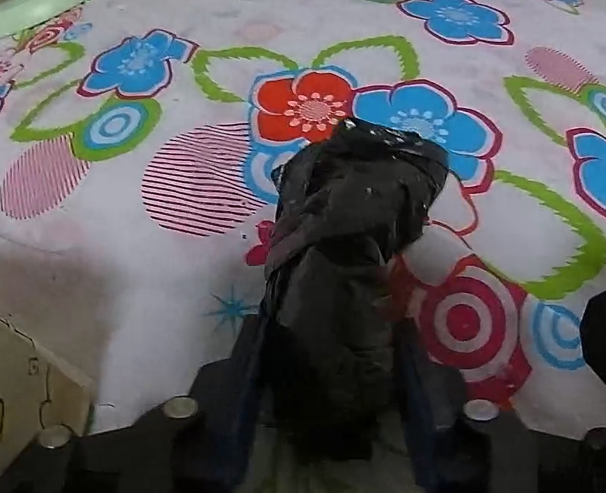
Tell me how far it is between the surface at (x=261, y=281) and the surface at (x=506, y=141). Just about 5.1 inches.
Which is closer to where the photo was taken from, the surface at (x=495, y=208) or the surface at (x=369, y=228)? Looks like the surface at (x=369, y=228).
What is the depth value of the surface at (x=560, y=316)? It's roughly 5.1 inches from the lens.
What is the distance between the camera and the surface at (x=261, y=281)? Approximately 5.7 inches.
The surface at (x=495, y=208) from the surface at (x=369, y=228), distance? Straight line: 3.3 inches.
